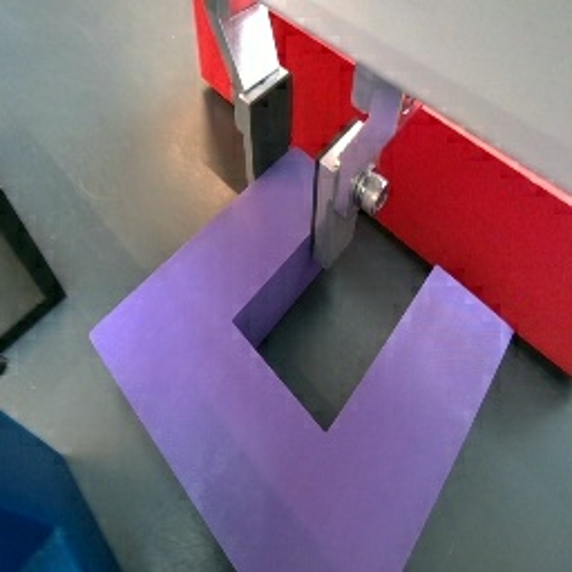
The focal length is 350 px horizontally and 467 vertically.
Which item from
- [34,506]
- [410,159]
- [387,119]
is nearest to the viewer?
[34,506]

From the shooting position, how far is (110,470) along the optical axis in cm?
12.1

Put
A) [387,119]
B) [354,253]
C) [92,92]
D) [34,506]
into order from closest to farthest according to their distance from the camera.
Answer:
[34,506] < [387,119] < [354,253] < [92,92]

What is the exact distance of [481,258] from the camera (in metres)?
0.14

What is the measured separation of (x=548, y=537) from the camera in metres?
0.12

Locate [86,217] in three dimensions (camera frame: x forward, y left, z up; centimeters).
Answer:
(16.8, 9.4, 2.5)

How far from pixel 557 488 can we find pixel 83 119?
0.26 meters

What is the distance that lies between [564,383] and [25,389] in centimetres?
21.6

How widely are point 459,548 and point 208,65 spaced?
211mm

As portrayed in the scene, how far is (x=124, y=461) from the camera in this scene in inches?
4.82

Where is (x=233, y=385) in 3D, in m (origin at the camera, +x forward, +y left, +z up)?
(0.117, 0.015, -0.025)

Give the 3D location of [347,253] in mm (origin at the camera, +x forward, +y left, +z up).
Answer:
(167, -32, 11)

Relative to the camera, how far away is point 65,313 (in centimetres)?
14.6

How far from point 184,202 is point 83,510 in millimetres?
109

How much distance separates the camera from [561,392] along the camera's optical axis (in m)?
0.14

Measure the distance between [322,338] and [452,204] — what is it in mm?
66

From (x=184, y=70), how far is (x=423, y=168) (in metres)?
0.16

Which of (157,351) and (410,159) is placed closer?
(157,351)

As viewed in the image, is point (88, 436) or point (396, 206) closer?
point (88, 436)

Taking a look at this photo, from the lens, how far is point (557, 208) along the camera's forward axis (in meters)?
0.12

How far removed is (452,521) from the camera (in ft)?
0.39

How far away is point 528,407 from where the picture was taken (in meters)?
0.14
